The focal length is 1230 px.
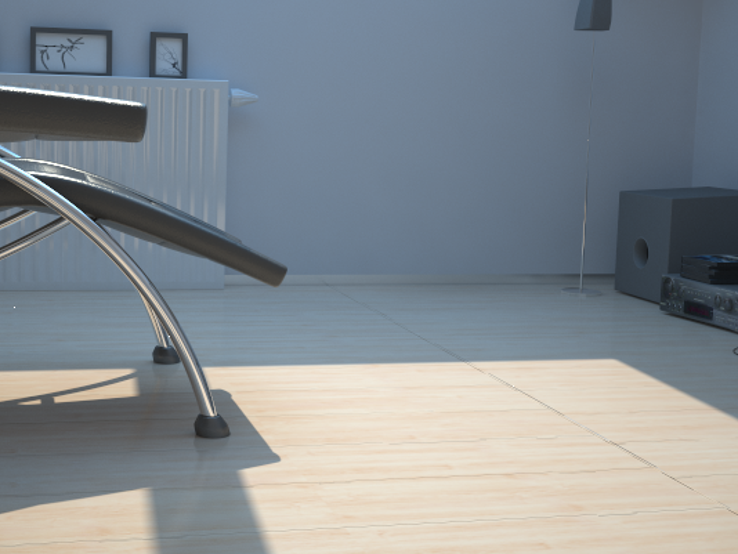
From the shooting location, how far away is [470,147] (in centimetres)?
503

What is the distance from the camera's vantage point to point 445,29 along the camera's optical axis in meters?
4.93

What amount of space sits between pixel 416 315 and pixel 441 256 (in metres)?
0.84

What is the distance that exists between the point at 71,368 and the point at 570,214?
8.63 ft

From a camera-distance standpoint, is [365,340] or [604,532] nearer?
[604,532]

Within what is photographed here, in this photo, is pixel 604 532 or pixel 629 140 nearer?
pixel 604 532

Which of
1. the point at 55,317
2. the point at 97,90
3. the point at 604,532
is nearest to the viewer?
the point at 604,532

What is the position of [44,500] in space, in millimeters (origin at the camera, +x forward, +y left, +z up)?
(2113, 563, -389)

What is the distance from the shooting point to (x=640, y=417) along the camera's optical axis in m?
2.91

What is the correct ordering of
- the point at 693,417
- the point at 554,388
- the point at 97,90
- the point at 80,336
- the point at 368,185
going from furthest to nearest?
the point at 368,185
the point at 97,90
the point at 80,336
the point at 554,388
the point at 693,417

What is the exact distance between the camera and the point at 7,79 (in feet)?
14.3

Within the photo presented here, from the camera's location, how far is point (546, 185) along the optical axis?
5145 millimetres

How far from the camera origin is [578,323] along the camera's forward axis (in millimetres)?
4204

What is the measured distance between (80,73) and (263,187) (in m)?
0.83

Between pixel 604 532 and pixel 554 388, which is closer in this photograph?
pixel 604 532

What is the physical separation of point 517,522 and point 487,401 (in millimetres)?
900

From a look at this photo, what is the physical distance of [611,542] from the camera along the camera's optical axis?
204cm

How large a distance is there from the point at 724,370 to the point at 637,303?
1249 millimetres

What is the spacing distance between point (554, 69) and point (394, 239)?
3.19 ft

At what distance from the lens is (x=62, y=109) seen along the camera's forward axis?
1.54m

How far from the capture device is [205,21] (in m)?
4.65

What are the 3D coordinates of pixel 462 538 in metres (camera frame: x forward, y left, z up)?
(2.03, -0.15, -0.43)

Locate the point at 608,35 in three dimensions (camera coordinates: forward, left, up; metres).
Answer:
(5.13, -0.99, 1.01)
